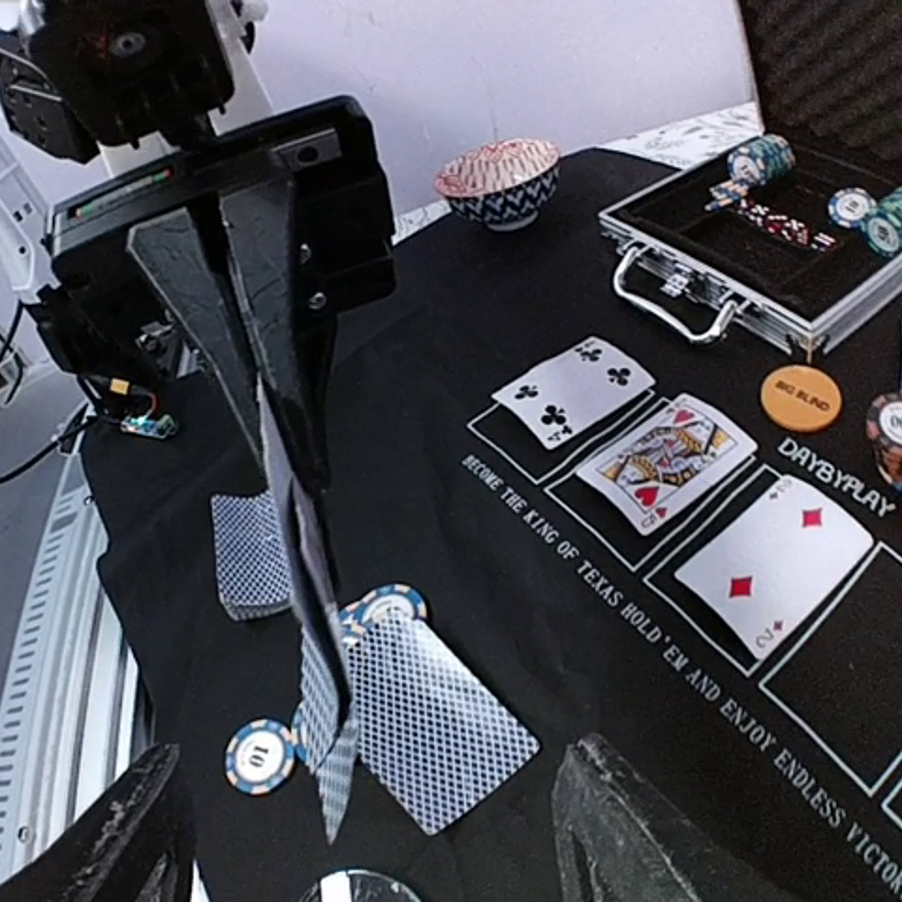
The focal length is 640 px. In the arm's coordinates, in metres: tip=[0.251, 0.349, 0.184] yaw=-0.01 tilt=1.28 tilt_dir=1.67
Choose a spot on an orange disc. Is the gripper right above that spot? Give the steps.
Orange disc: pixel (803, 399)
Spot straight below the gripper: (531, 883)
Offset right in the picture: about 0.197 m
Offset up in the picture: about 0.200 m
Picture right, in the arm's axes = (cos(yaw), sin(yaw)) = (cos(-0.01), sin(-0.01)) = (1.000, -0.010)
Picture up, in the arm's axes = (-sin(yaw), cos(yaw)) = (0.010, 1.000)
Move = offset right * picture right + offset up * picture up = 0.197 * (1.000, -0.010) + 0.200 * (0.010, 1.000) = (0.199, 0.198) m
Target = tip + move = (0.251, 0.349) + (0.199, 0.198) = (0.450, 0.547) m
Length of the move = sqrt(0.199^2 + 0.198^2) = 0.281 m
Lined up (within 0.02 m)? 0.281 >= 0.02, so no
